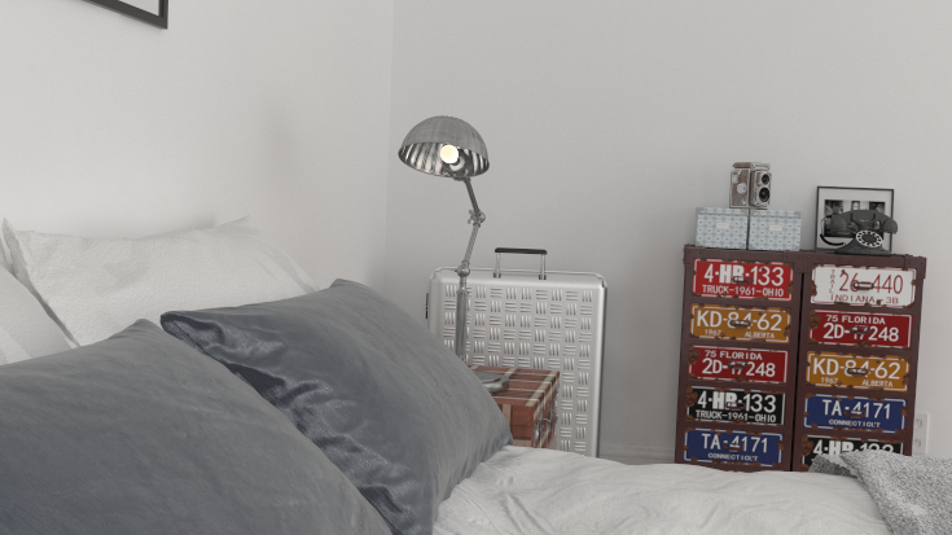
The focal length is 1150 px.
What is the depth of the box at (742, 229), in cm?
383.0
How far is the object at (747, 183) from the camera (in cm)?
382.2
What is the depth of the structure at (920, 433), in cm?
393.7
